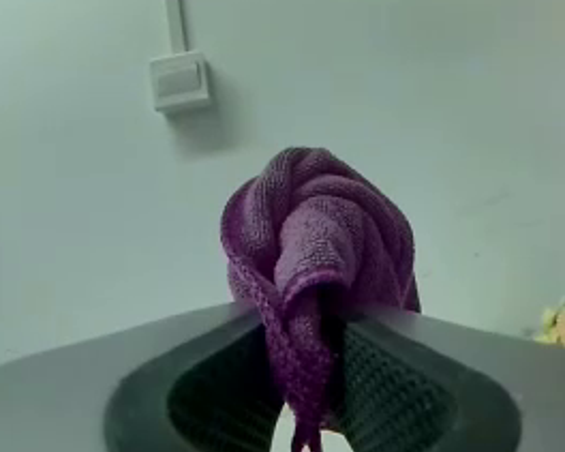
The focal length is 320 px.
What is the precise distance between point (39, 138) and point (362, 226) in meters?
0.621

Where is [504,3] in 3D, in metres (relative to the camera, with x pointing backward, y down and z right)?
(-0.485, -0.447, 0.477)

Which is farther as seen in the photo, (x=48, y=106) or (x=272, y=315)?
(x=48, y=106)

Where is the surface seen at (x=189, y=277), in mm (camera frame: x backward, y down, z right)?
(-533, 87, -151)

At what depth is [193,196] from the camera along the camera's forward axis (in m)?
0.517

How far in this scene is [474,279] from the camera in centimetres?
55.2

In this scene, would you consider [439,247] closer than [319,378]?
No

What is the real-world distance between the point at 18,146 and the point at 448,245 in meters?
0.800

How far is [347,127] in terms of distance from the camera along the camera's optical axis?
511mm

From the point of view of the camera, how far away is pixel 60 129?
1.625 feet

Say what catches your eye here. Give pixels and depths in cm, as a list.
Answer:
- cloth (315, 253): 10.2 cm

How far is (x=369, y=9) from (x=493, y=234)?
482mm

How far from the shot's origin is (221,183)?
0.516 meters

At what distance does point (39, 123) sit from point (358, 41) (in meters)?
0.600

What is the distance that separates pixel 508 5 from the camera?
1.593ft

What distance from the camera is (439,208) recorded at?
21.02 inches

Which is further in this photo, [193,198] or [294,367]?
[193,198]

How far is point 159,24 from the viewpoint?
0.476m
